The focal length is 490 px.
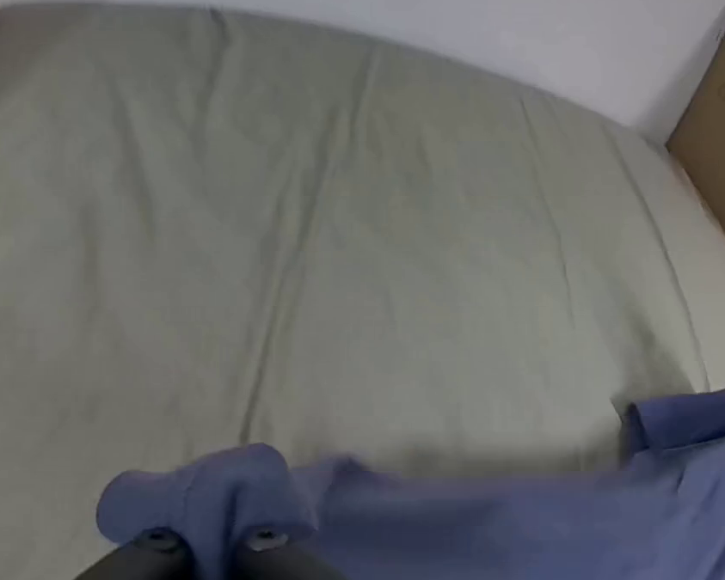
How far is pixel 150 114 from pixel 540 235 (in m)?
0.45

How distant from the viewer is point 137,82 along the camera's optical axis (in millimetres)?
517

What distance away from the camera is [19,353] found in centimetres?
26.1

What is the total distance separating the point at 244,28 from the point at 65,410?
68.1 centimetres

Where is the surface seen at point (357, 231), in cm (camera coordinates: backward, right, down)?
(-44.1, -0.4, -5.2)

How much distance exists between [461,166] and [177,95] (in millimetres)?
345

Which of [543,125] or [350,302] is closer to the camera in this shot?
[350,302]

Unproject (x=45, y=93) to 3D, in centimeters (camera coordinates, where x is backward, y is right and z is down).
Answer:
(-46.0, -35.6, -24.3)

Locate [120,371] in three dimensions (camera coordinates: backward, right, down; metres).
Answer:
(-0.281, -0.152, 0.053)

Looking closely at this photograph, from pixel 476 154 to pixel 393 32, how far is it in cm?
38.2

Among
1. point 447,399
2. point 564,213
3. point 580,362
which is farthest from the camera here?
point 564,213

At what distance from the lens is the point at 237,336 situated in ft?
1.08

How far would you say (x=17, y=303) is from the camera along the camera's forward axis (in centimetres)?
28.3

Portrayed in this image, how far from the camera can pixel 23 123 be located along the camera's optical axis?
0.41 m

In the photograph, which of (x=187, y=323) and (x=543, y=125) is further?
(x=543, y=125)

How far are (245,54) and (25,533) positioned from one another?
64.6cm

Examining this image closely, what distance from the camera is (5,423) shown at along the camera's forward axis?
0.753 ft

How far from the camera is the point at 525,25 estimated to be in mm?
846

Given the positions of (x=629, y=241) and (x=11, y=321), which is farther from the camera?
(x=629, y=241)

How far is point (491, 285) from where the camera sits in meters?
0.45

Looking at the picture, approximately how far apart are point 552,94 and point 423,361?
801 millimetres

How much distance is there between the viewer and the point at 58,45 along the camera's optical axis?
54.9cm

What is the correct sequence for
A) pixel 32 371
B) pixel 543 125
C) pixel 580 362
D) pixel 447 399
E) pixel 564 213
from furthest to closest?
1. pixel 543 125
2. pixel 564 213
3. pixel 580 362
4. pixel 447 399
5. pixel 32 371
